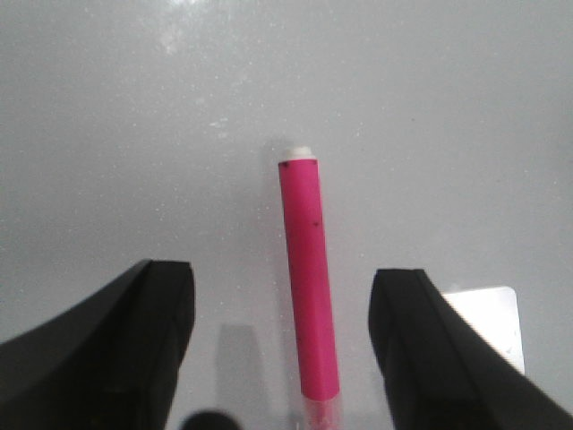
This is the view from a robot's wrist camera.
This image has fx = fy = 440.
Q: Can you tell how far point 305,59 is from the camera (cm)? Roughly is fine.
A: approximately 18cm
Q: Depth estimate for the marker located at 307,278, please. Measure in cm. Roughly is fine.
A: approximately 16cm
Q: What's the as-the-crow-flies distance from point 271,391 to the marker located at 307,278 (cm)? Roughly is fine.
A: approximately 5cm
